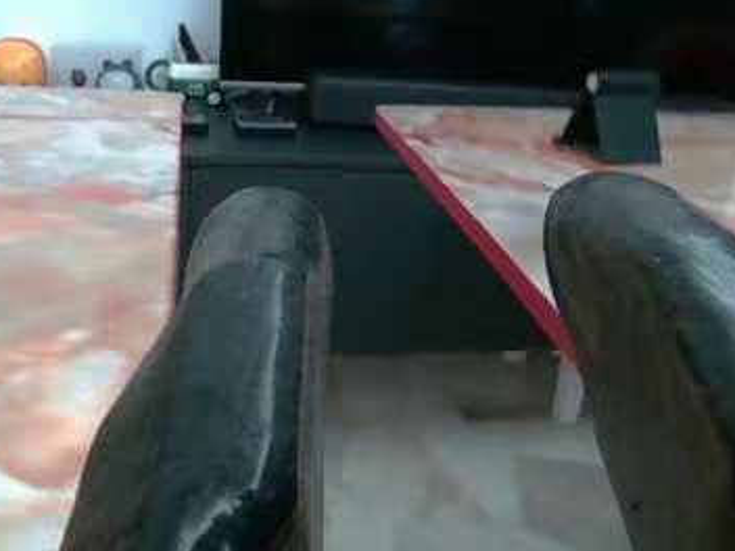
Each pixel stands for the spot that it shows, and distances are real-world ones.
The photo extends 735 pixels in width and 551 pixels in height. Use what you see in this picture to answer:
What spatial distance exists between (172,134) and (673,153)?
0.456 metres

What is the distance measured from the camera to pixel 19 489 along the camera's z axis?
0.896 ft

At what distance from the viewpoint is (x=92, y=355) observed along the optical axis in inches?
14.02

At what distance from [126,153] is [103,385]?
1.165ft

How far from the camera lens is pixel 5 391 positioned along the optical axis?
1.067 feet

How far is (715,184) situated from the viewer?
2.274ft

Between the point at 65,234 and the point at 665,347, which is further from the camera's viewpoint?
the point at 65,234

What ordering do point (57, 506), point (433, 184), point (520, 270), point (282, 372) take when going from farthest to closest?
point (433, 184) → point (520, 270) → point (57, 506) → point (282, 372)

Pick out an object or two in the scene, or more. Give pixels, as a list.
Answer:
- black TV stand (395, 268)

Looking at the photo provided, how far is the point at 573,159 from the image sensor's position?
2.389 feet

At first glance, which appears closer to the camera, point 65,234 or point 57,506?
point 57,506

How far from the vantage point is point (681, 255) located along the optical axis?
7.4 centimetres

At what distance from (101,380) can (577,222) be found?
0.931 ft

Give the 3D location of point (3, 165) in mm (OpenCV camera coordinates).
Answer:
(-263, -79, 596)

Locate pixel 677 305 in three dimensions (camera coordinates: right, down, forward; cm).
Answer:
(2.5, 0.2, 7.0)

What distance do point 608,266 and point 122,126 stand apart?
2.295 feet

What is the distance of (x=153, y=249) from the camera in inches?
18.69

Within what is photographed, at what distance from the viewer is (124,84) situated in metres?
1.434
